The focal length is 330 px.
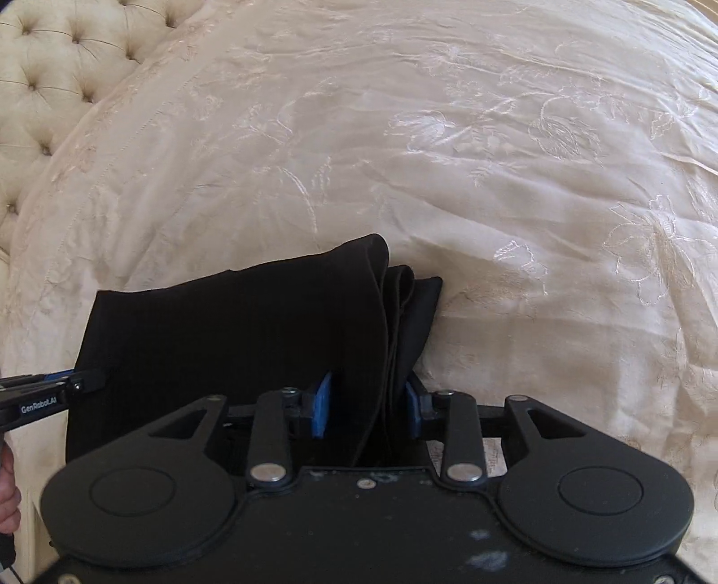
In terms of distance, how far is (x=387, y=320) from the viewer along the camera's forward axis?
13.3cm

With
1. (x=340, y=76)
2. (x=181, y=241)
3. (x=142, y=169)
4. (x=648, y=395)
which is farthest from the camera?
(x=142, y=169)

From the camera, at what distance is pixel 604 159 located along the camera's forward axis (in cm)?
17.5

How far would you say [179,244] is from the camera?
274 millimetres

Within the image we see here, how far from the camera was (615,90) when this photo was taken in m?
0.197

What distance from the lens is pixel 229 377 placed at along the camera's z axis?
0.520ft

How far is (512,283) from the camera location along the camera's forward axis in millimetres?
166

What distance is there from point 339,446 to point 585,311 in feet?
0.445

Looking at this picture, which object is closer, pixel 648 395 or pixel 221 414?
pixel 221 414

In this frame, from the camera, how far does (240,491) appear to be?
0.051m

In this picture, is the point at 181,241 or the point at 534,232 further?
the point at 181,241

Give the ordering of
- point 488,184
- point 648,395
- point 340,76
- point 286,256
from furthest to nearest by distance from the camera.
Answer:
point 340,76 → point 286,256 → point 488,184 → point 648,395

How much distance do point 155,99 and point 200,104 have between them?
0.344 ft

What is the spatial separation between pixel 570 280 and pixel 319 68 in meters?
0.364

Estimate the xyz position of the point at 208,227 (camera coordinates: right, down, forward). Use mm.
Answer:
(-140, -60, 266)

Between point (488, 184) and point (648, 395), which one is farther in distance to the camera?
point (488, 184)

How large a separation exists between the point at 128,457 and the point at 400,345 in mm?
106

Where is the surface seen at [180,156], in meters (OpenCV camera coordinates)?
(-0.235, -0.174, 0.344)

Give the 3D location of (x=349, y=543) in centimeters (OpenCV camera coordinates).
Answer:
(-0.3, 3.8, 4.1)

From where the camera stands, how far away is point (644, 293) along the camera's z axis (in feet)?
0.447

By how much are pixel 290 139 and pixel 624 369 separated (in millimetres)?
308

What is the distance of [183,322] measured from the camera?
17.4cm

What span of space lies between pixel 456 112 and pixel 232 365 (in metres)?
0.239
